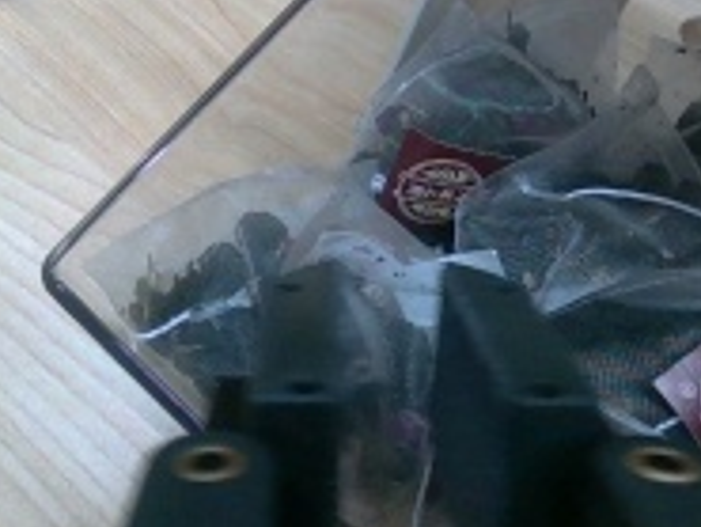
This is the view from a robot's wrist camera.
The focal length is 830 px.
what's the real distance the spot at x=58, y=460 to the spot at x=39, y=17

0.17 meters

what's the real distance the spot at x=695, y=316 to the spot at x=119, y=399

0.13 meters

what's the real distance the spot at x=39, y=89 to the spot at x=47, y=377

0.11 meters

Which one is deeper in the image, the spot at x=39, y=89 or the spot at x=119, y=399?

The spot at x=39, y=89

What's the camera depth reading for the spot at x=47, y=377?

0.19 meters

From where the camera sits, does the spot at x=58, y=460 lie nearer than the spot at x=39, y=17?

Yes

